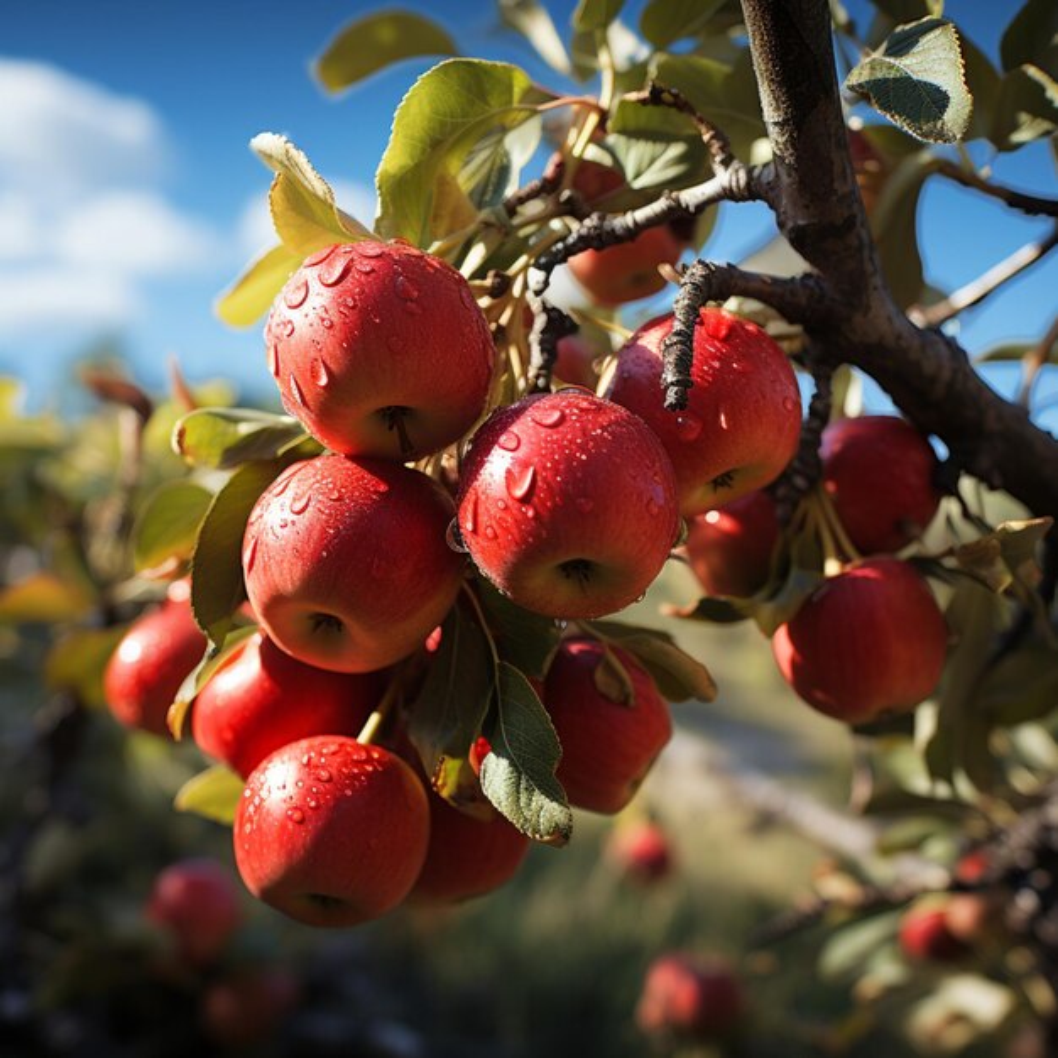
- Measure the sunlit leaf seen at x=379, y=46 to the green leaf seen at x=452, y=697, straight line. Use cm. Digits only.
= 33
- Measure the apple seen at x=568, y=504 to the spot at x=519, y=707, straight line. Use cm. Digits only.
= 8
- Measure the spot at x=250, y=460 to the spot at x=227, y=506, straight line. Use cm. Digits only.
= 2
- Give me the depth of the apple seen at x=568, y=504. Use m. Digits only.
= 0.47
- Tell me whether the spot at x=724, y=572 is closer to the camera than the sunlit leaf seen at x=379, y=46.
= Yes.
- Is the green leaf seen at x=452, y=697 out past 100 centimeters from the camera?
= No.
